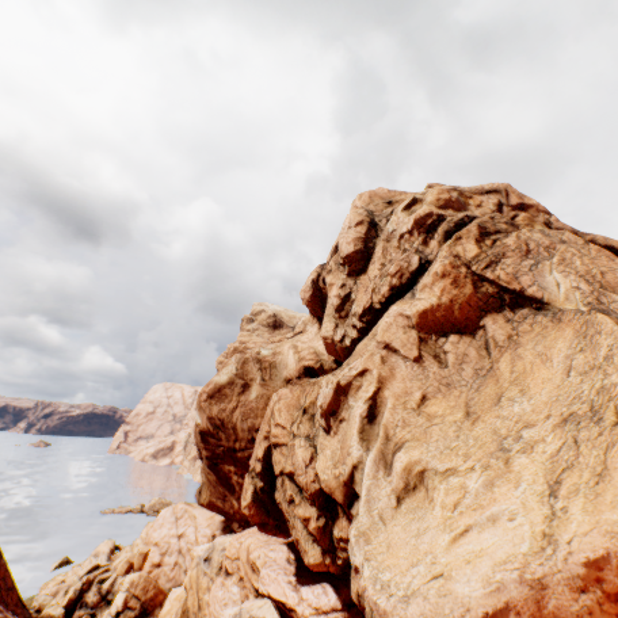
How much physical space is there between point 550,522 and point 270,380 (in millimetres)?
23219

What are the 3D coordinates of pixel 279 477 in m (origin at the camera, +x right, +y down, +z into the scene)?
(-1.44, 8.59, 22.66)

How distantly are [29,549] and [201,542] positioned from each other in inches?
1421

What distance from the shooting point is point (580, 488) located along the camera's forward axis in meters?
13.2

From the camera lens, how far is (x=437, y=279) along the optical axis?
69.3 ft

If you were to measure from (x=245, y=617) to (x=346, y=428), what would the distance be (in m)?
16.5

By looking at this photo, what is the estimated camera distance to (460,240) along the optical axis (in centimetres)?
2213

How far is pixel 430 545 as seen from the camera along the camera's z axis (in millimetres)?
13634

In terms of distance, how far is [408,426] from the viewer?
1758cm

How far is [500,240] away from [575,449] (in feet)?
38.3

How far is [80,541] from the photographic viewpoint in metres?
67.8

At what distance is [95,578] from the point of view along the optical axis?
44343 millimetres

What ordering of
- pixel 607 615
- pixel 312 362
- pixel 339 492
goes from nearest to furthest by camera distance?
1. pixel 607 615
2. pixel 339 492
3. pixel 312 362

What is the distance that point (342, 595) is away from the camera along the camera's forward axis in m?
23.3

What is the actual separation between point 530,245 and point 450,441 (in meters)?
12.1

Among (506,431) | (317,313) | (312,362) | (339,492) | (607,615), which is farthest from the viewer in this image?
(317,313)

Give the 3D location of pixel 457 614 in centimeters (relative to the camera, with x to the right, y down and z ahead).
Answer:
(395, 806, 1185)

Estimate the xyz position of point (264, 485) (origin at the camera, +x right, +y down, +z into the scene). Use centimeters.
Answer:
(-234, 955, 2408)

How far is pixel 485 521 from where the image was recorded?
1360cm

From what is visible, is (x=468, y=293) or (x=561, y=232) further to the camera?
(x=561, y=232)

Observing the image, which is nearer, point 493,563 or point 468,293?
point 493,563

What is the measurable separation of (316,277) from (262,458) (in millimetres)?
13839

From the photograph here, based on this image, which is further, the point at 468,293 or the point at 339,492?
the point at 468,293
